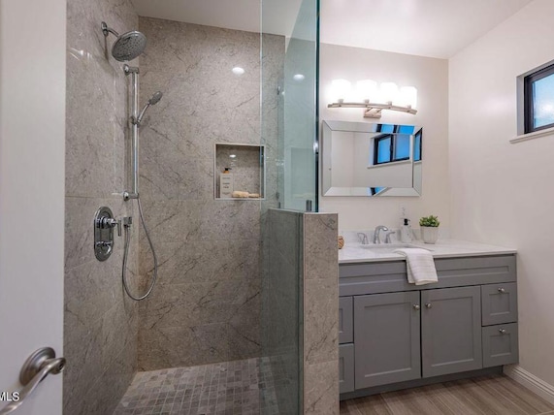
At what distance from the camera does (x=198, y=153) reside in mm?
1990

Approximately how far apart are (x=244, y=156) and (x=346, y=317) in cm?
137

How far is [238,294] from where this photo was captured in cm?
205

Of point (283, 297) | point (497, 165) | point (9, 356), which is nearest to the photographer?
point (9, 356)

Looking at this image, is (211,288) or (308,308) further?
(211,288)

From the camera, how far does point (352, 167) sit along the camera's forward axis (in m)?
2.22

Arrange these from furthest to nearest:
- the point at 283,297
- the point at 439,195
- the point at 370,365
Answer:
the point at 439,195
the point at 370,365
the point at 283,297

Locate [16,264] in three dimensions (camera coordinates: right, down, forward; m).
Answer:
(-0.41, 0.09, 0.43)

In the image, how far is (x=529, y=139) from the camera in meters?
1.71

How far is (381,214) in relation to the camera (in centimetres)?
228

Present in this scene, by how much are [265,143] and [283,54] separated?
1.86 ft

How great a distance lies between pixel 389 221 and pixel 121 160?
2094 mm

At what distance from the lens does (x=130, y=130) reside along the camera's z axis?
1785 mm

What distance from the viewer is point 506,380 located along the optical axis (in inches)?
69.2

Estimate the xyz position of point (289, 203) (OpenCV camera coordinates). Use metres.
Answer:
(0.07, -0.02, 1.34)

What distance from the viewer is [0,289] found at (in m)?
0.40

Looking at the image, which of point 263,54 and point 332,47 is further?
point 332,47

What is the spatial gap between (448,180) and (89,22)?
2.78 metres

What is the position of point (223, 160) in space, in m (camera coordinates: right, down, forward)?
(-0.41, -0.37, 2.08)

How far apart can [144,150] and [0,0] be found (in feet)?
5.25

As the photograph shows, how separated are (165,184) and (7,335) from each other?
1.63 meters

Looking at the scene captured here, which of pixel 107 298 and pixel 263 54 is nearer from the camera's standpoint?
pixel 107 298

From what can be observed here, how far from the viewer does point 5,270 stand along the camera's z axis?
409mm
